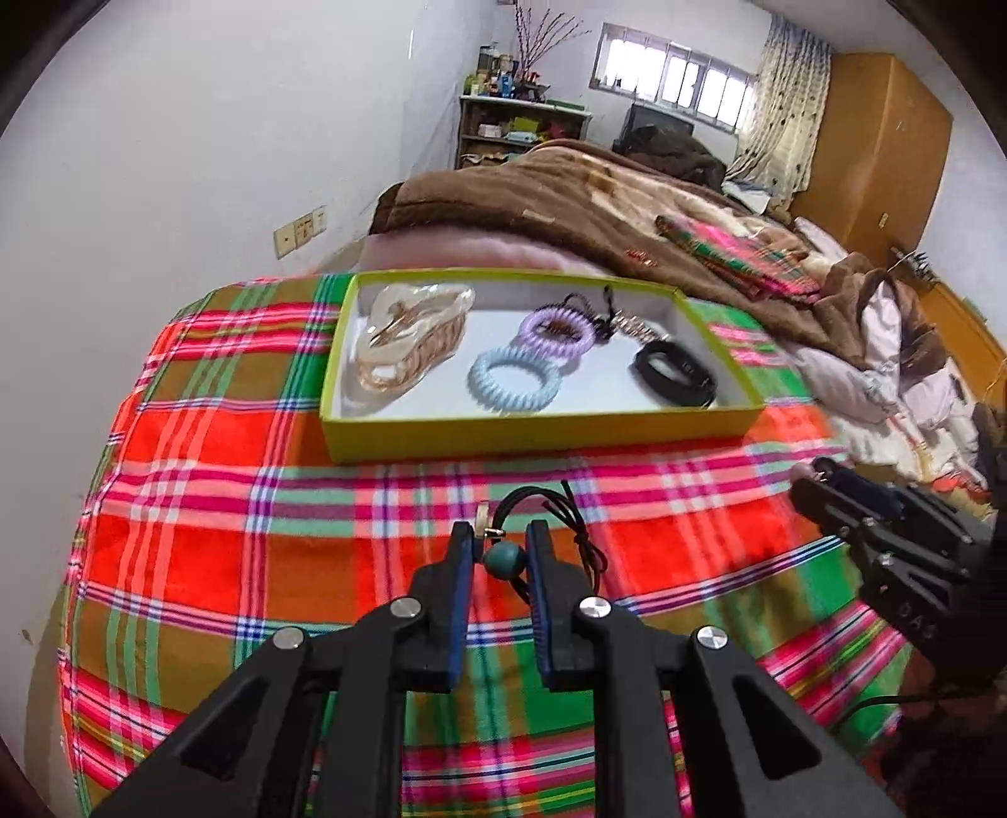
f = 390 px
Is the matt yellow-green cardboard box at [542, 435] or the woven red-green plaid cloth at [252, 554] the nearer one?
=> The woven red-green plaid cloth
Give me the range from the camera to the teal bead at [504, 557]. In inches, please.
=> 4.4 in
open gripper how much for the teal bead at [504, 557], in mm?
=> 12 mm
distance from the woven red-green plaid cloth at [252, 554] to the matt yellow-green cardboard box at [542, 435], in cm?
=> 15.6 cm
